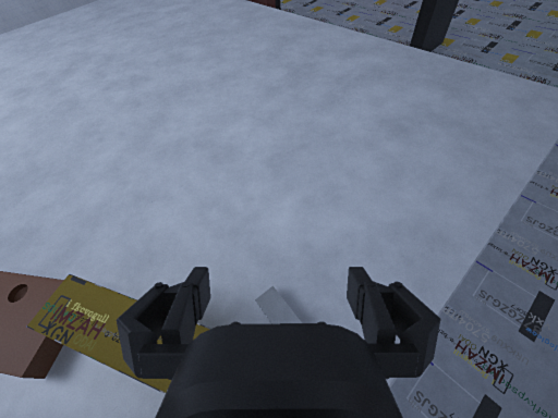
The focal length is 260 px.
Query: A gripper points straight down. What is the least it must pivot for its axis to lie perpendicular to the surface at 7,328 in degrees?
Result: About 0 deg
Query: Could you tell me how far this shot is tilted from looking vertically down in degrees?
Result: About 35 deg
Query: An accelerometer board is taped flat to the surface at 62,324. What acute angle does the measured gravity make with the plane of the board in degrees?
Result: About 90 deg
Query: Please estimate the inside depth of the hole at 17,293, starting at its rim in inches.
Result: About 0.3 inches
